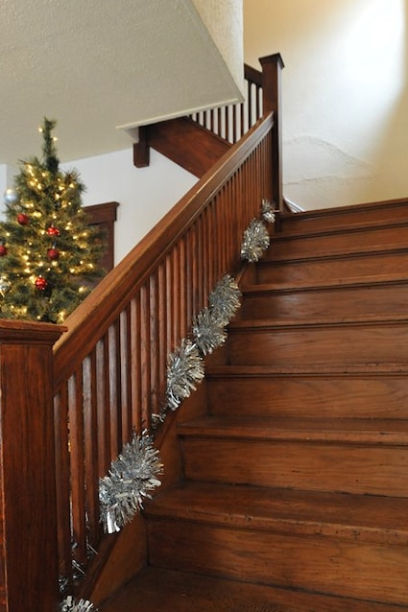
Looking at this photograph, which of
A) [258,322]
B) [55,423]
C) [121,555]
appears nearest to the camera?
[55,423]

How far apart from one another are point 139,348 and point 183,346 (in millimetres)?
288

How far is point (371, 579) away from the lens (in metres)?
1.04

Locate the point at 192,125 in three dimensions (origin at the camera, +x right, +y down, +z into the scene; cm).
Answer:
(-8, -126, 335)

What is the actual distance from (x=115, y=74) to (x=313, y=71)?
104 inches

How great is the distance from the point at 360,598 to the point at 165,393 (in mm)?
827

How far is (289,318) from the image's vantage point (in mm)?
2030

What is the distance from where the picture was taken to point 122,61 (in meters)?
2.46

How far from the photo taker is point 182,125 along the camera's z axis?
335 centimetres

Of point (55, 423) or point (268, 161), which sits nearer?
point (55, 423)

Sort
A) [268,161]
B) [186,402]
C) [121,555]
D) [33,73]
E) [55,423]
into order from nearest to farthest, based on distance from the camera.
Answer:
1. [55,423]
2. [121,555]
3. [186,402]
4. [33,73]
5. [268,161]

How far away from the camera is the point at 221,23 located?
8.27 feet

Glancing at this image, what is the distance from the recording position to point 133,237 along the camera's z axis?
3.47 metres

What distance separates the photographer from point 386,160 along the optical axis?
4146 mm

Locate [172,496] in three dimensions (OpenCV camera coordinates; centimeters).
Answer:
(-10, 61, 132)

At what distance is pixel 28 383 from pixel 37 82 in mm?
2247

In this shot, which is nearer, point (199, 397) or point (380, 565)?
point (380, 565)

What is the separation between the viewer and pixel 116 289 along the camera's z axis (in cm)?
122

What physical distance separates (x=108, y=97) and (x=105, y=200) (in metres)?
0.89

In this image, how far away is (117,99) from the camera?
2.82 metres

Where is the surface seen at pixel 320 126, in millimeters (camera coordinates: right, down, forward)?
(1100, -1666, 4422)

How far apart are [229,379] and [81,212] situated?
4.16 ft
